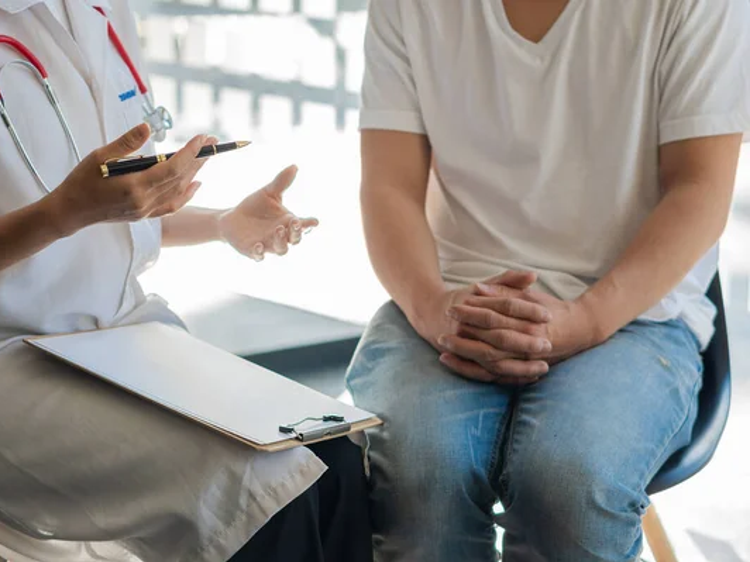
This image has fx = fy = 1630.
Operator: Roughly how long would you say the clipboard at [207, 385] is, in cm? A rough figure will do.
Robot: 29cm.
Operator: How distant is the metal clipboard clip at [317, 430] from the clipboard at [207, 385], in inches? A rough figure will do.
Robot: 5in.
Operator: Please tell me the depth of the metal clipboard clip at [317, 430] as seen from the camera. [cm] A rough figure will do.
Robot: 126cm.
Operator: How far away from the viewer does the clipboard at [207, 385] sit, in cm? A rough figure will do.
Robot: 134cm.
